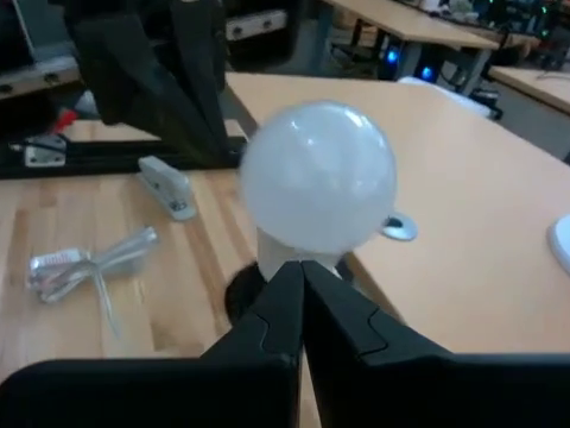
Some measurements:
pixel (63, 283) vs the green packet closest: Green packet not visible.
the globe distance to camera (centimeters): 12.3
